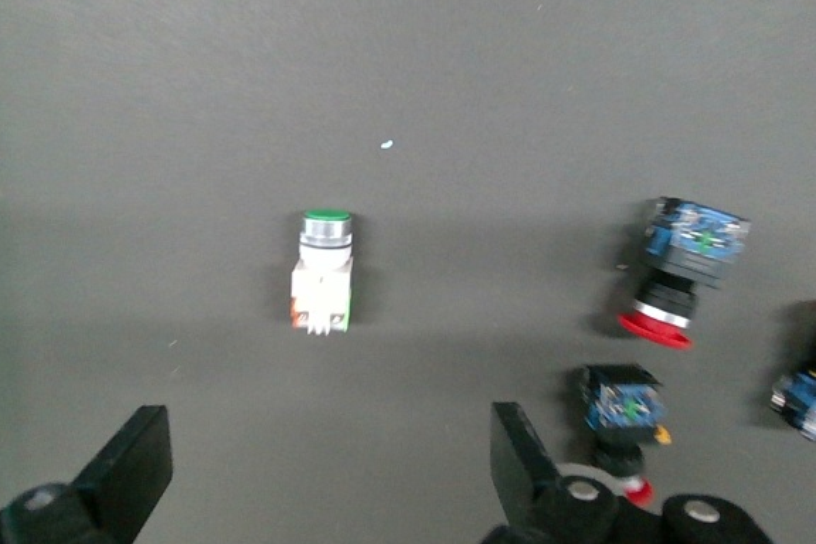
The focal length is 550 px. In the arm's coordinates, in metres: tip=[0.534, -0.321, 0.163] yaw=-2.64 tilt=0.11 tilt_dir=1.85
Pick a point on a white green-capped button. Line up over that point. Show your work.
White green-capped button: at (323, 272)
Spot straight below the gripper: (353, 302)
Offset right in the image ≈ -0.015 m
Offset up in the image ≈ 0.018 m
Image right, in the arm's axes = (cos(yaw), sin(yaw)) = (cos(-2.64), sin(-2.64)) = (-0.877, -0.481)
Image up, in the arm's axes = (-sin(yaw), cos(yaw)) = (0.481, -0.877)
Move = offset right · image right + offset up · image up = -0.015 · (-0.877, -0.481) + 0.018 · (0.481, -0.877) = (0.022, -0.009) m
Goal = tip + move = (0.534, -0.321) + (0.022, -0.009) = (0.556, -0.330) m
Distance to move = √(0.022² + (-0.009)²) = 0.024 m
Lined up already (within 0.02 m)? 0.024 ≥ 0.02, so no
